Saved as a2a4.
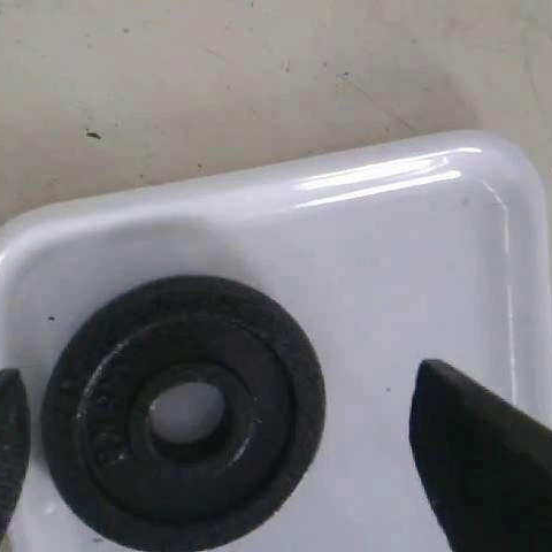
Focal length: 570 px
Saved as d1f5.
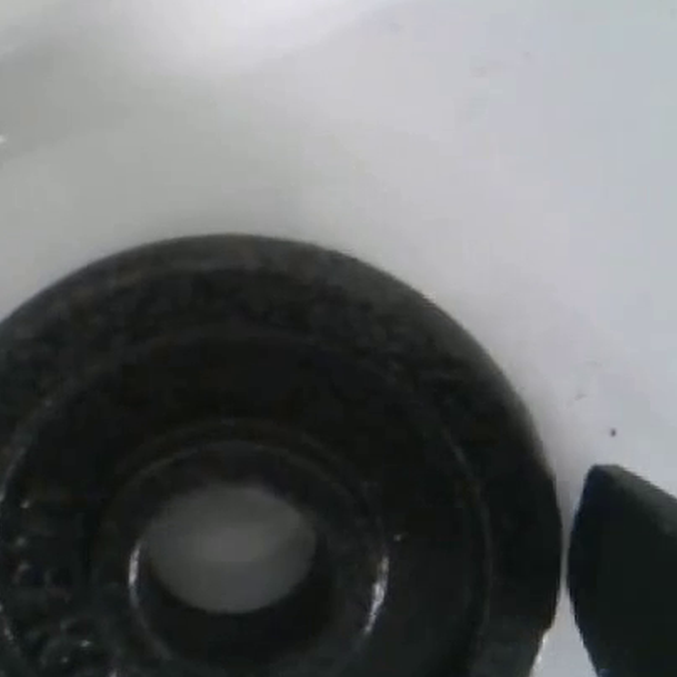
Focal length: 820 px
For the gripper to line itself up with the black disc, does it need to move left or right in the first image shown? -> Left
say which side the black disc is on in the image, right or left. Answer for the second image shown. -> Left
